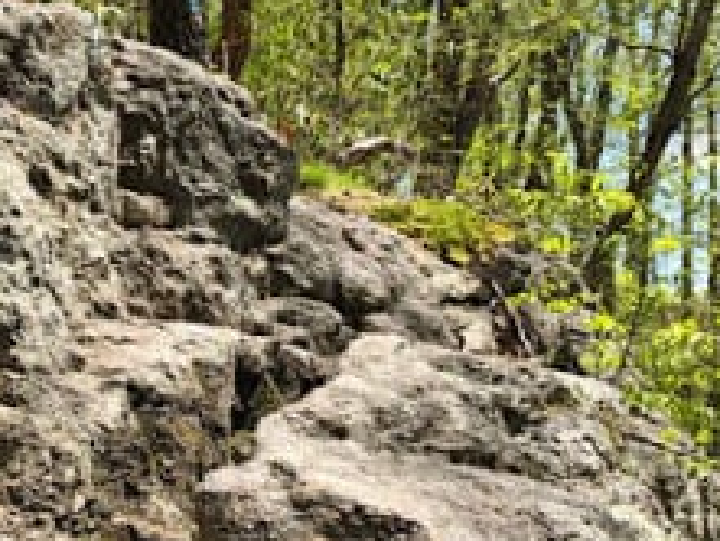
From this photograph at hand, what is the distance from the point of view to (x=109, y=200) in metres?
6.35

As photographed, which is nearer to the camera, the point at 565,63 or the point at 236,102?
the point at 236,102

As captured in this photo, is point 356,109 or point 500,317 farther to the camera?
point 356,109

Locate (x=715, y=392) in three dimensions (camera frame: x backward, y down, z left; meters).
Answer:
(-10.87, 0.94, -2.67)

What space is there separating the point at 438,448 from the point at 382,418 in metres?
0.27

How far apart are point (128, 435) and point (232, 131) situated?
92.3 inches

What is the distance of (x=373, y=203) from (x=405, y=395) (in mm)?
3494

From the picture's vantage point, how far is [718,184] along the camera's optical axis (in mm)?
15524

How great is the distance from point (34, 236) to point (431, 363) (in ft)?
6.86

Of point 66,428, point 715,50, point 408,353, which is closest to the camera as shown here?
point 66,428

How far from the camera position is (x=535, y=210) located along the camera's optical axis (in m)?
9.10

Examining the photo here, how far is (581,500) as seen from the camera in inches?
233

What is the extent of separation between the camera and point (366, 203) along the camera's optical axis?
9.39 m

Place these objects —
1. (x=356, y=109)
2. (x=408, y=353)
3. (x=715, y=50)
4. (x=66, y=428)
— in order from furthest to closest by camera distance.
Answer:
(x=715, y=50), (x=356, y=109), (x=408, y=353), (x=66, y=428)

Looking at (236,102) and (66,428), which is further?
(236,102)

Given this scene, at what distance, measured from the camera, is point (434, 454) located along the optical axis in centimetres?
585

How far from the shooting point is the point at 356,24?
552 inches

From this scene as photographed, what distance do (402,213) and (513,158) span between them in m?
1.75

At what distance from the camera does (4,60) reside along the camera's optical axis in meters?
5.95

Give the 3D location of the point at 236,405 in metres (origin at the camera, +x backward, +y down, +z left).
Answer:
(-6.45, 0.66, 0.60)

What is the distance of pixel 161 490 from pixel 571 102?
16316 mm

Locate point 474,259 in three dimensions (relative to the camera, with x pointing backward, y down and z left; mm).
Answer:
(-9305, -79, -748)

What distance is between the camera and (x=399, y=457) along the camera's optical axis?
569cm
